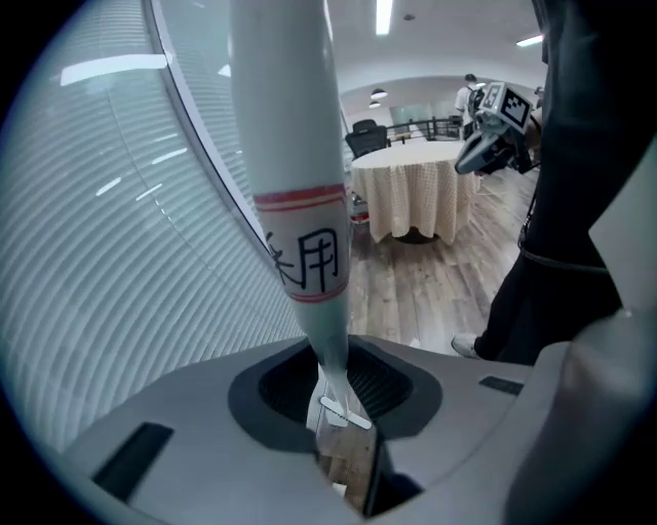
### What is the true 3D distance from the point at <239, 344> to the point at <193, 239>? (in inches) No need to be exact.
approx. 11 inches

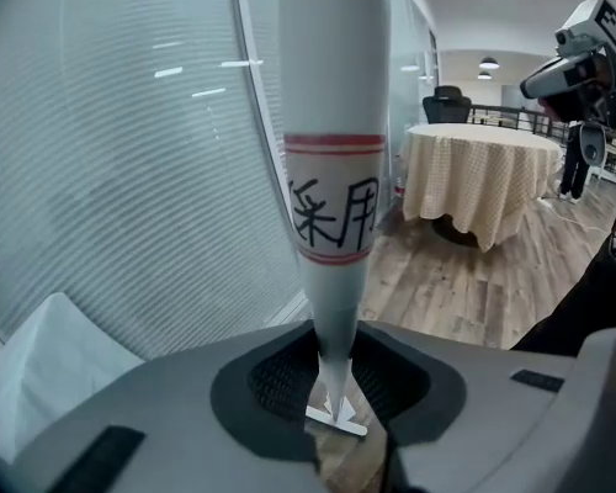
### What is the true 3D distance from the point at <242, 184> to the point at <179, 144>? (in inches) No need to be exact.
approx. 9 inches

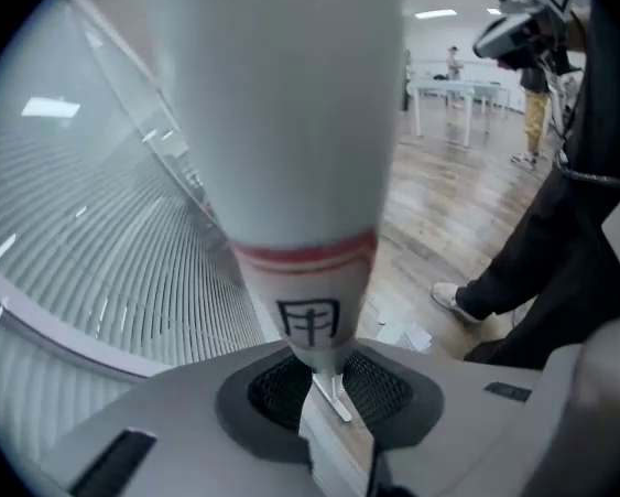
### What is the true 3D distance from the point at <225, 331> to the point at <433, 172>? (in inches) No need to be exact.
approx. 75 inches

